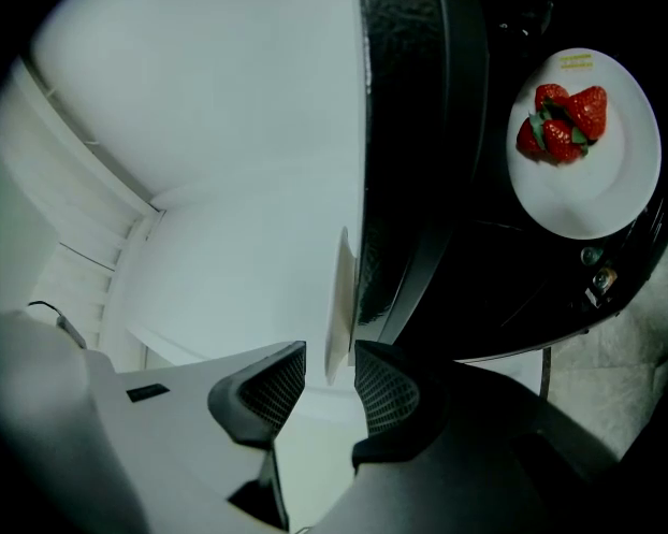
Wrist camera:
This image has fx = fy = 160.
- Please verify whether the lens is less than 130 cm from point (315, 136).
- Yes.
- dist point (212, 157) to point (315, 136), in cm?
- 58.4 cm.
- Depth of point (333, 262) from the viewer, in cm?
- 64.5 cm.
- Find the depth of point (296, 116). Measure in cm.
- 49.0 cm.
